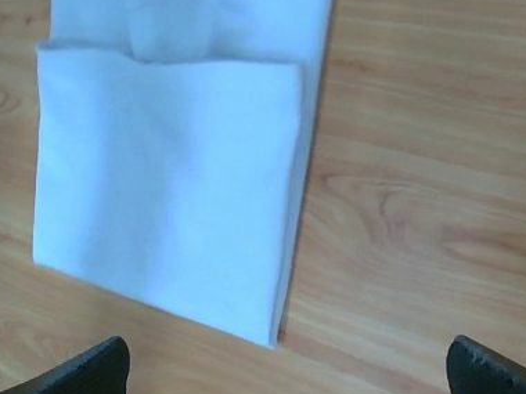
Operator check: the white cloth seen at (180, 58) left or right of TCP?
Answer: left
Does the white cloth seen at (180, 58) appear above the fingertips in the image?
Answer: yes
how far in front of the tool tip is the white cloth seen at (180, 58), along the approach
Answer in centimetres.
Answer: 26.9
